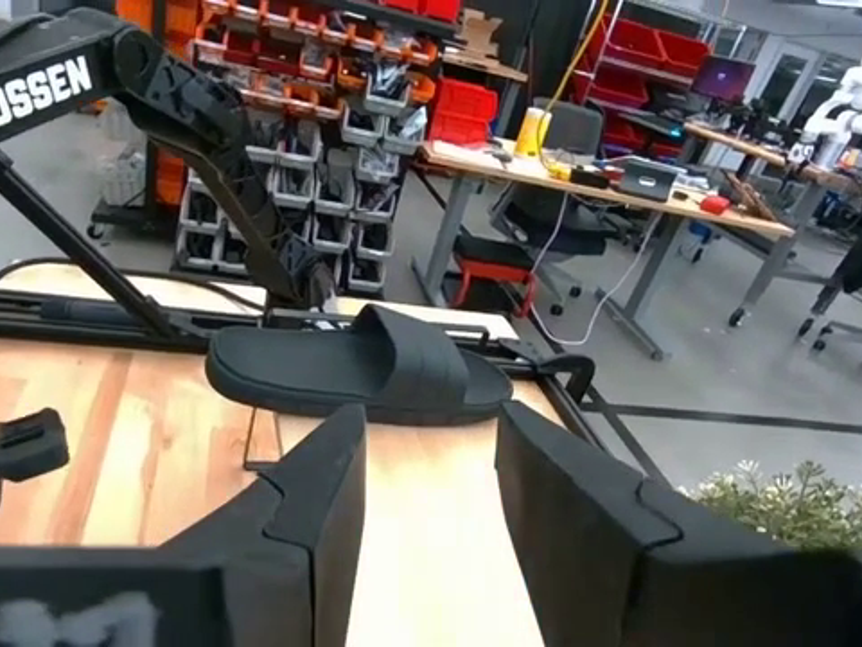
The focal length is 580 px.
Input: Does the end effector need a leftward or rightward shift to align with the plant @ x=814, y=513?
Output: right
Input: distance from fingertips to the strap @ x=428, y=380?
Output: around 12.5 inches
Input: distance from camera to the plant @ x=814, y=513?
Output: around 14.4 inches
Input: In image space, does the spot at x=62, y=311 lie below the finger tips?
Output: no
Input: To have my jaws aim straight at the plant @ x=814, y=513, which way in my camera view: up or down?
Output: down
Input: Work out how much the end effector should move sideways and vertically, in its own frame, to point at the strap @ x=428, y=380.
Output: right: 1.2 inches, down: 5.1 inches
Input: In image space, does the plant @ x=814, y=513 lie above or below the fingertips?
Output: below
